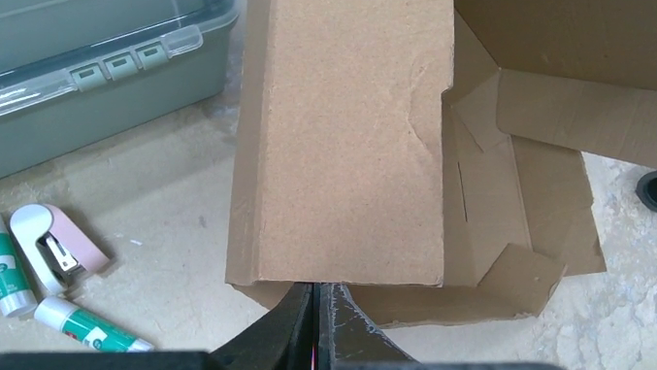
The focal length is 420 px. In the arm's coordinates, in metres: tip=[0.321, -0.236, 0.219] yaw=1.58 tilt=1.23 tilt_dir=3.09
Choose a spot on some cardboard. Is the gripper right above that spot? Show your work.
Cardboard: pixel (339, 184)
Where the gripper would land: (322, 274)
Gap right in the picture: about -0.001 m
Gap up in the picture: about 0.018 m
Picture right, in the arm's axes = (cos(yaw), sin(yaw)) = (cos(1.58), sin(1.58)) = (-0.009, 1.000)
Picture up, in the arm's axes = (-sin(yaw), cos(yaw)) = (-1.000, -0.009)
Move = gap right * picture right + gap up * picture up = -0.001 * (-0.009, 1.000) + 0.018 * (-1.000, -0.009) = (-0.018, -0.001) m
New position = tip + move = (0.321, -0.236) + (-0.018, -0.001) = (0.303, -0.237) m
Length of the move = sqrt((-0.018)^2 + (-0.001)^2) = 0.018 m
Lined up (within 0.02 m)? 0.018 < 0.02, so yes
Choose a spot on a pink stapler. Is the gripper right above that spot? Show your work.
Pink stapler: pixel (55, 246)
Where the gripper would land: (322, 274)
Gap right in the picture: about -0.172 m
Gap up in the picture: about 0.053 m
Picture right, in the arm's axes = (cos(yaw), sin(yaw)) = (cos(1.58), sin(1.58)) = (-0.009, 1.000)
Picture up, in the arm's axes = (-sin(yaw), cos(yaw)) = (-1.000, -0.009)
Move = gap right * picture right + gap up * picture up = -0.172 * (-0.009, 1.000) + 0.053 * (-1.000, -0.009) = (-0.051, -0.172) m
New position = tip + move = (0.321, -0.236) + (-0.051, -0.172) = (0.270, -0.408) m
Length of the move = sqrt((-0.051)^2 + (-0.172)^2) = 0.179 m
Lined up (within 0.02 m)? 0.179 >= 0.02, so no
